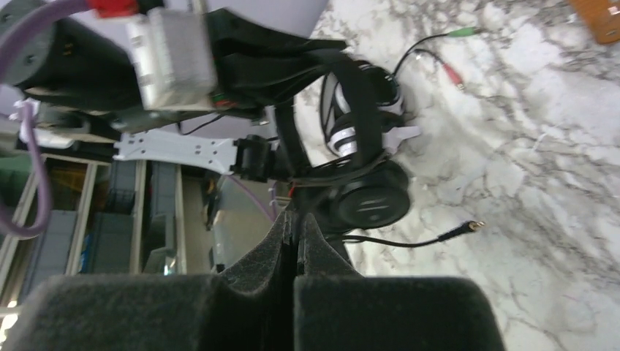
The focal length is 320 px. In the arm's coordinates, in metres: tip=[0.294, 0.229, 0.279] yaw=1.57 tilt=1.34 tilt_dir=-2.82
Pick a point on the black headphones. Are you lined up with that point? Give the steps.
Black headphones: pixel (356, 193)
Spot straight below the gripper: (537, 244)
Offset right in the picture ≈ -0.051 m
Offset up in the picture ≈ 0.036 m
Picture right, in the arm's axes = (cos(yaw), sin(yaw)) = (cos(1.57), sin(1.57)) = (0.001, 1.000)
Picture up, in the arm's axes = (-sin(yaw), cos(yaw)) = (-1.000, 0.001)
Move = offset right · picture right + offset up · picture up = -0.051 · (0.001, 1.000) + 0.036 · (-1.000, 0.001) = (-0.036, -0.051) m
Target = tip + move = (0.294, 0.229) + (-0.036, -0.051) = (0.258, 0.178) m
Length of the move = √((-0.036)² + (-0.051)²) = 0.062 m
Lined up (within 0.02 m)? 0.062 ≥ 0.02, so no
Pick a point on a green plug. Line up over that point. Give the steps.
Green plug: pixel (470, 31)
Spot straight below the gripper: (537, 244)
Offset right in the picture ≈ -0.016 m
Offset up in the picture ≈ 0.255 m
Picture right, in the arm's axes = (cos(yaw), sin(yaw)) = (cos(1.57), sin(1.57)) = (0.001, 1.000)
Picture up, in the arm's axes = (-sin(yaw), cos(yaw)) = (-1.000, 0.001)
Move = offset right · picture right + offset up · picture up = -0.016 · (0.001, 1.000) + 0.255 · (-1.000, 0.001) = (-0.255, -0.016) m
Target = tip + move = (0.294, 0.229) + (-0.255, -0.016) = (0.039, 0.213) m
Length of the move = √((-0.255)² + (-0.016)²) = 0.256 m
Lined up before the move (within 0.02 m)? 0.256 ≥ 0.02, so no
